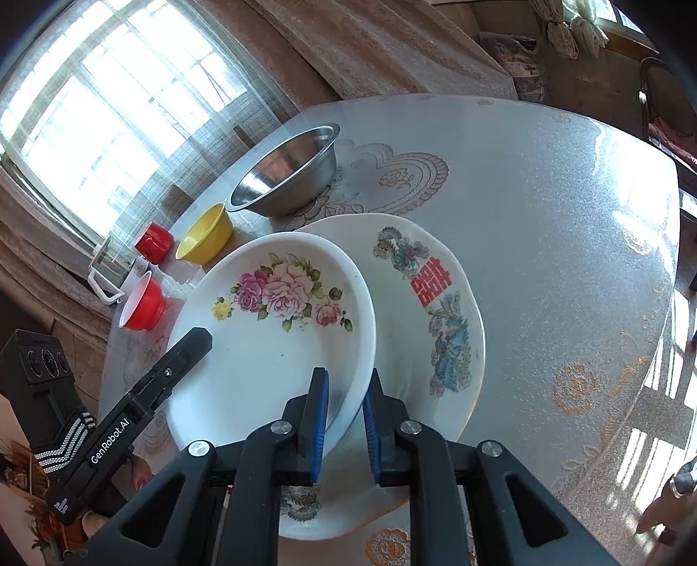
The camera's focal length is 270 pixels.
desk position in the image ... (566, 227)
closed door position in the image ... Closed door not found.
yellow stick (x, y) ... Not in view.
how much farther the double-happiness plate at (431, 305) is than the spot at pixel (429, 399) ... 0.021 metres.
